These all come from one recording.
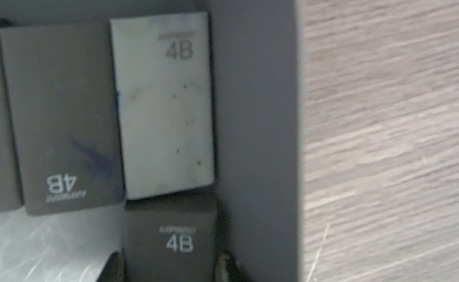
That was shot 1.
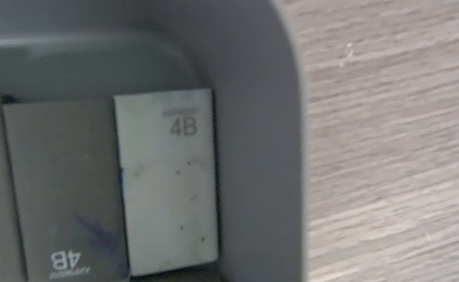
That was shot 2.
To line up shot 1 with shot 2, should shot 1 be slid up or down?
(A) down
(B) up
A

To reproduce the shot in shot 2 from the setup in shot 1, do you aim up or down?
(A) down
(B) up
B

